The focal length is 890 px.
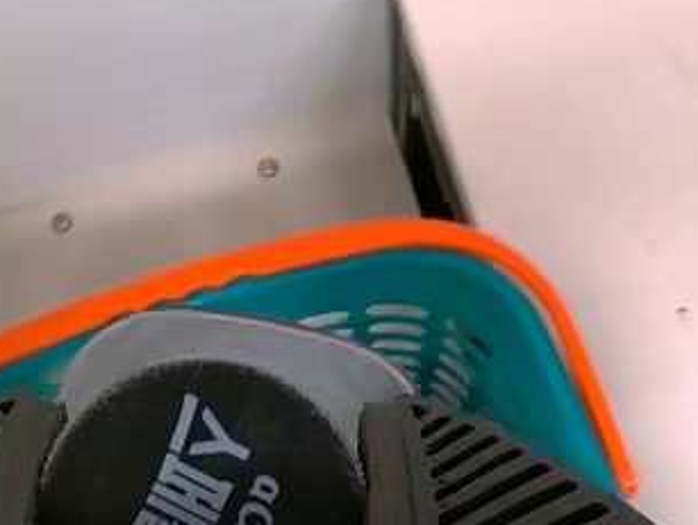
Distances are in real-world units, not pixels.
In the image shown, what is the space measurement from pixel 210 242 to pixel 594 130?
0.247 metres

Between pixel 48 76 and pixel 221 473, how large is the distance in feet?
1.363

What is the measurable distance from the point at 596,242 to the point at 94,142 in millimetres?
300

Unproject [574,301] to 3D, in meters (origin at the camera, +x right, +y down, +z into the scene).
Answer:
(0.095, 0.017, 0.384)

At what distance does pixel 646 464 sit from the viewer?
0.358 metres

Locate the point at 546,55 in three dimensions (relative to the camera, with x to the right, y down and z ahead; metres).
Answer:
(0.091, -0.095, 0.430)

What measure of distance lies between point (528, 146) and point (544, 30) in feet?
0.203

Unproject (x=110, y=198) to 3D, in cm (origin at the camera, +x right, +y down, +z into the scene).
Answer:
(-15.5, -4.1, 57.0)

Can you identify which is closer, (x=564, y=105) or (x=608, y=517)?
(x=608, y=517)

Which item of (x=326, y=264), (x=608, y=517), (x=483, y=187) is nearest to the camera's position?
(x=608, y=517)

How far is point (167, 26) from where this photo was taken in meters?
0.462

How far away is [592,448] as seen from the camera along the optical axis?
0.979ft

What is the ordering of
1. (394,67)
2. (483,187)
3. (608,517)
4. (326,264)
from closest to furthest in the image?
(608,517)
(326,264)
(483,187)
(394,67)

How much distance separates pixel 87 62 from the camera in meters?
0.470

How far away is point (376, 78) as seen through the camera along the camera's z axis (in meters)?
0.544

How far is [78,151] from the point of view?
21.07 inches

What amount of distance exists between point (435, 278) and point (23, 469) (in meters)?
0.263

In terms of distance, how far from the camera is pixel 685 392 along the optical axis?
1.208 ft

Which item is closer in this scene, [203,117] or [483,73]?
[483,73]

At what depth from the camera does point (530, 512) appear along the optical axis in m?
0.096

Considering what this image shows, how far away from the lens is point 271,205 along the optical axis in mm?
565

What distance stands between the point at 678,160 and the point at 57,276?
363 millimetres

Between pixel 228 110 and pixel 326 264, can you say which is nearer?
pixel 326 264
